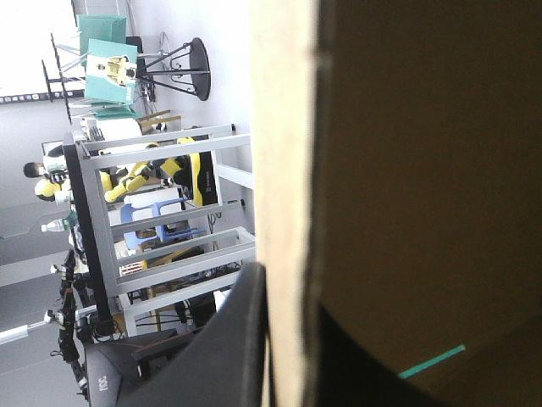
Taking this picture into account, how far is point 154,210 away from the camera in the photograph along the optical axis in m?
3.87

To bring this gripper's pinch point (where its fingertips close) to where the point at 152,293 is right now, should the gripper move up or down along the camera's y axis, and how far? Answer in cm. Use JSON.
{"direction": "down", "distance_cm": 52.3}

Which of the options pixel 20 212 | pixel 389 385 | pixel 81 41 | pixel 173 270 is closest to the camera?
pixel 389 385

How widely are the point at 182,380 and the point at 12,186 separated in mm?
4970

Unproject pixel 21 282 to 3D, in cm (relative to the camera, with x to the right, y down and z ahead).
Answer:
(-250.8, 102.3, 431.7)

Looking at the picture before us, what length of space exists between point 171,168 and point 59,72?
104.7 cm

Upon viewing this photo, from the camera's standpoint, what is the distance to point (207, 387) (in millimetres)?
63

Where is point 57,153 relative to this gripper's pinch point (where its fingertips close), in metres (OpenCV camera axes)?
(-1.156, -0.194, 2.199)

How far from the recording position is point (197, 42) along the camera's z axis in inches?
117.92

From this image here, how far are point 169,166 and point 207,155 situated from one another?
0.44 metres

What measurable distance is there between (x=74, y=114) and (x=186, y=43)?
3.142ft

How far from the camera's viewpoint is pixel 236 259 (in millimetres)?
2131

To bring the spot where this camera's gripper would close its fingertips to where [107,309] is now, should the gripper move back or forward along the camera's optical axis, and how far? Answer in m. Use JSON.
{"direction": "forward", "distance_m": 1.661}

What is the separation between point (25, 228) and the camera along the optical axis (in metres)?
4.43

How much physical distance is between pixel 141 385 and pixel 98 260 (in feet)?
1.71

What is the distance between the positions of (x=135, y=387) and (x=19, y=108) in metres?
3.70

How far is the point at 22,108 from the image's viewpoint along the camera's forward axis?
4.21 metres

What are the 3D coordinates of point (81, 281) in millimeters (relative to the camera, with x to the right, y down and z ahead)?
(-948, 503, 2155)

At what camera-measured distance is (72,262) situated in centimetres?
223.9

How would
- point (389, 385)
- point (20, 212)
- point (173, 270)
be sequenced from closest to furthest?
point (389, 385)
point (173, 270)
point (20, 212)

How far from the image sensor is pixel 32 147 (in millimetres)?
4325

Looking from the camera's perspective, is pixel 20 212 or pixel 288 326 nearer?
pixel 288 326

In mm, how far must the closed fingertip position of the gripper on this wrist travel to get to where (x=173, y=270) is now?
1904

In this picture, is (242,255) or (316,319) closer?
(316,319)

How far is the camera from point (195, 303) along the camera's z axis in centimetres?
222.9

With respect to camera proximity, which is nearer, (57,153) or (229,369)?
(229,369)

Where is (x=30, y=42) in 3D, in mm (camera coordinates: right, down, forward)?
(-2288, -1352, 4094)
